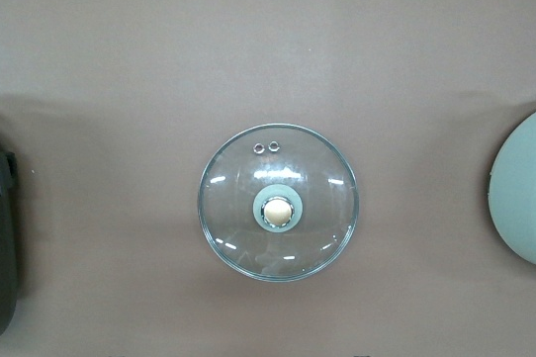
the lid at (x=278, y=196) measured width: 0.236 m.
